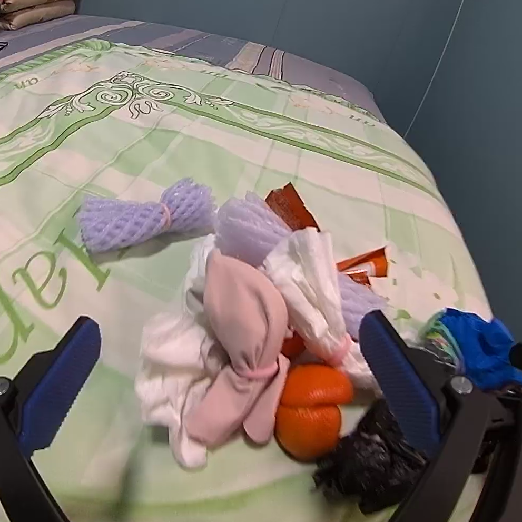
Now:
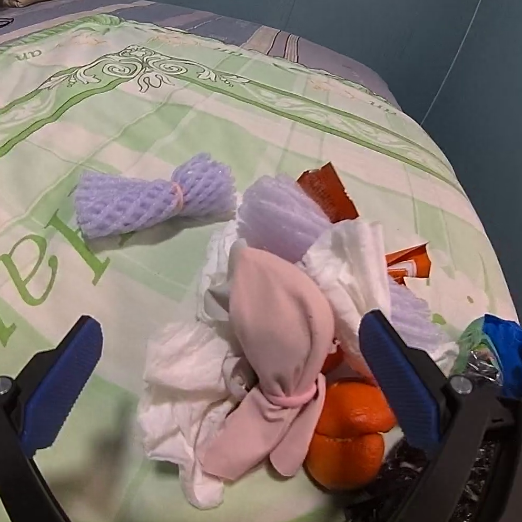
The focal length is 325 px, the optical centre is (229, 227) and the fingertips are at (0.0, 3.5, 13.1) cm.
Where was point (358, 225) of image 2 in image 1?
[306, 234]
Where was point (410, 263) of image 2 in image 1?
[369, 264]
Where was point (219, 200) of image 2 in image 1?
[202, 217]
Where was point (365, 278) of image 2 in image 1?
[314, 276]
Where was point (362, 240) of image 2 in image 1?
[310, 246]
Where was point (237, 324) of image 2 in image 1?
[210, 314]
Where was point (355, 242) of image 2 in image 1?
[304, 248]
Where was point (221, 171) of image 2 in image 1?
[202, 192]
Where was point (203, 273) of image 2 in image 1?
[187, 277]
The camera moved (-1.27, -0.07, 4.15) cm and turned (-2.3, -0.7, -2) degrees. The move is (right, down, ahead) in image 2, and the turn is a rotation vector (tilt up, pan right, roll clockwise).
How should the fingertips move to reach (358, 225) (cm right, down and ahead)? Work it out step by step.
In image 1: (306, 234)
Lens distortion: too large to triangulate
Depth ≈ 14.7 cm
Right of the camera ≈ 6.2 cm
Down from the camera ≈ -0.1 cm
From the fingertips = (right, down, depth) − fingertips = (6.2, -0.1, 14.7) − (0.0, 3.5, 13.1) = (6.2, -3.6, 1.6) cm
If I closed now, would that point be between the fingertips? no
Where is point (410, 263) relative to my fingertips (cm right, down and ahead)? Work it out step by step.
In image 1: (369, 264)
Lens distortion: too large to triangulate
Depth ≈ 20.5 cm
Right of the camera ≈ 13.0 cm
Down from the camera ≈ 2.6 cm
From the fingertips = (right, down, depth) − fingertips = (13.0, 2.6, 20.5) − (0.0, 3.5, 13.1) = (13.0, -0.9, 7.4) cm
If I closed now, would that point be between the fingertips? no
